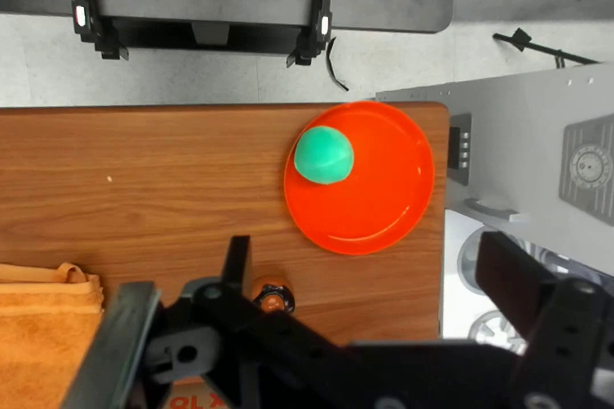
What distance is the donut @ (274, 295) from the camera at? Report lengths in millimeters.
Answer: 510 mm
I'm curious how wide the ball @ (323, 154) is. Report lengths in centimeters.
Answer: 6.5 cm
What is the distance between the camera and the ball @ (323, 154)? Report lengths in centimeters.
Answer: 44.4 cm
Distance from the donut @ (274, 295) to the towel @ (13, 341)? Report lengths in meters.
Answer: 0.293 m
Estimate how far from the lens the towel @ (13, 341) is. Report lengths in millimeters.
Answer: 463 mm
